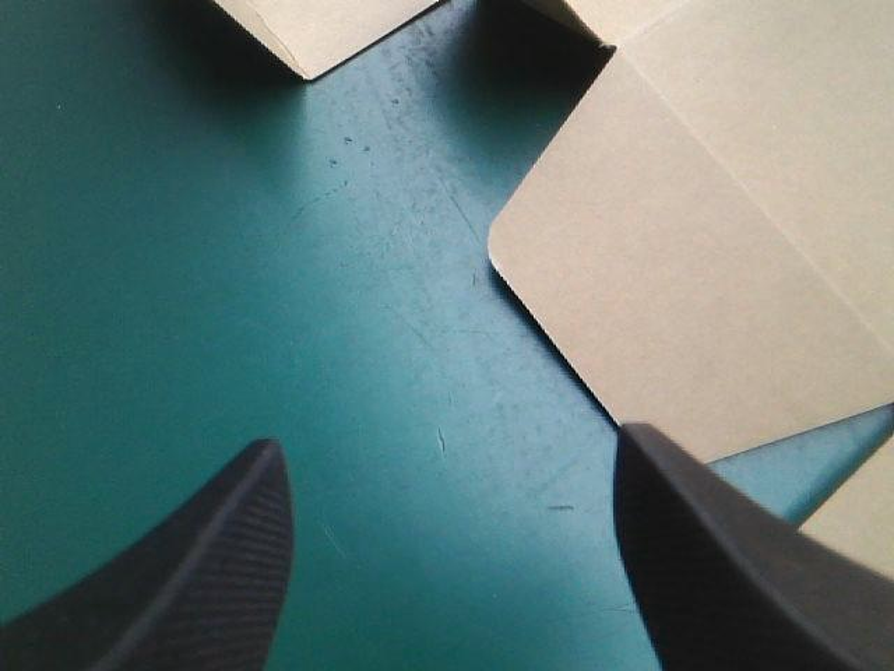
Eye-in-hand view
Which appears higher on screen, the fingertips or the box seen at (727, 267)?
The box seen at (727, 267) is higher in the image.
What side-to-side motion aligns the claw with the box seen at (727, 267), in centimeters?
Roughly 11.7 cm to the right.
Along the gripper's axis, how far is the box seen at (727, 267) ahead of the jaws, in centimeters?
About 16.9 cm along the axis.
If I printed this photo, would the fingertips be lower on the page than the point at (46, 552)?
No.
